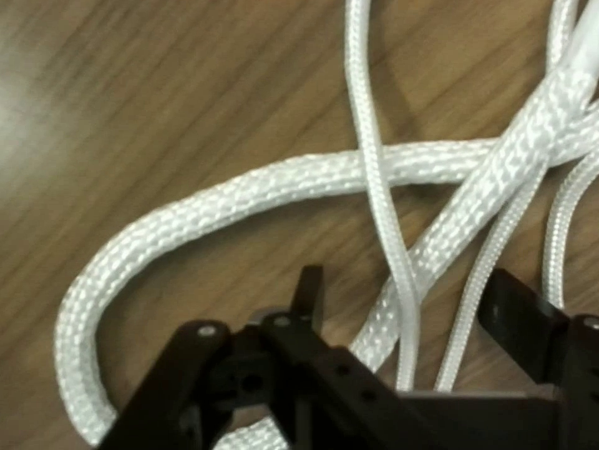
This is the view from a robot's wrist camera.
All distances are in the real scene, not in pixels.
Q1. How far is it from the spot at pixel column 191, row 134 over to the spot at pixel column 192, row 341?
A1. 2.9 inches

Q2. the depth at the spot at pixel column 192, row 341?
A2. 4.4 inches

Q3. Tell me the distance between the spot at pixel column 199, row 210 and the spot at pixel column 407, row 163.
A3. 2.8 inches

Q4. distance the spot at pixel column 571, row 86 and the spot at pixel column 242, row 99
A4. 3.9 inches

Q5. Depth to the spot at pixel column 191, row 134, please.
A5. 6.1 inches

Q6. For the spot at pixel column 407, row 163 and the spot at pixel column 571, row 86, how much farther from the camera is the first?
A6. 0.8 inches

